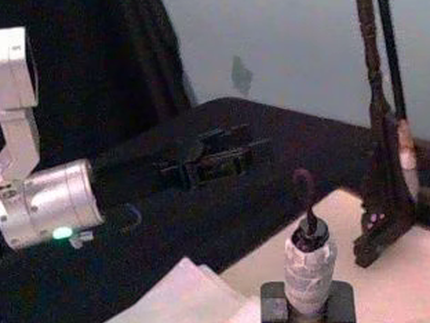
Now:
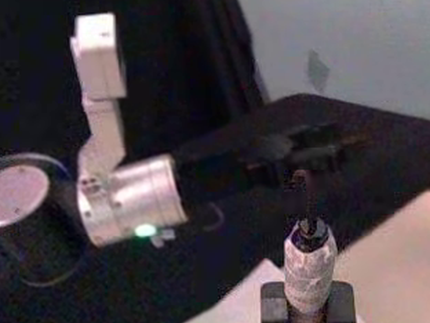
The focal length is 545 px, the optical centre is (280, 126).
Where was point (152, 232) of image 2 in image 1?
[69, 234]
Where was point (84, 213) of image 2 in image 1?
[0, 217]
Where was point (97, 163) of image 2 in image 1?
[12, 170]
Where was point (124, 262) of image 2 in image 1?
[42, 264]
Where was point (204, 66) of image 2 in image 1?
[131, 72]
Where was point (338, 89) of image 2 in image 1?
[260, 92]
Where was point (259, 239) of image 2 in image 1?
[176, 238]
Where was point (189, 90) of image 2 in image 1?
[116, 95]
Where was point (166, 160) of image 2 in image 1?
[82, 165]
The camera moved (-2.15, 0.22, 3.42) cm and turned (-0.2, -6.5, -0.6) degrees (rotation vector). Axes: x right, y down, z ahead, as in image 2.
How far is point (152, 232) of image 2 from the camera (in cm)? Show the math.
Match in image 1: (69, 234)
Lens distortion: small
Without the rotation = (69, 234) rotated by (0.2, 6.5, 0.6) degrees = (136, 226)
Shift in x = 136 - 152 = -16 px
Pixels from centre = 136 - 280 = -144 px
Depth = (focal length · move right - pixels from centre · move ahead) / shift = (545 · (-2.15) - (-144) · 3.42) / (-16) = (-1171.75 - (-492.48)) / (-16) = -679.27 / (-16) = 42.5 cm
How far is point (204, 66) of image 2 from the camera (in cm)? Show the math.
Match in image 1: (131, 72)
Lens distortion: small
Without the rotation = (131, 72) rotated by (0.2, 6.5, 0.6) degrees = (196, 70)
Shift in x = 196 - 204 = -8 px, too small to triangulate
Depth by eye ≈ 104.4 cm
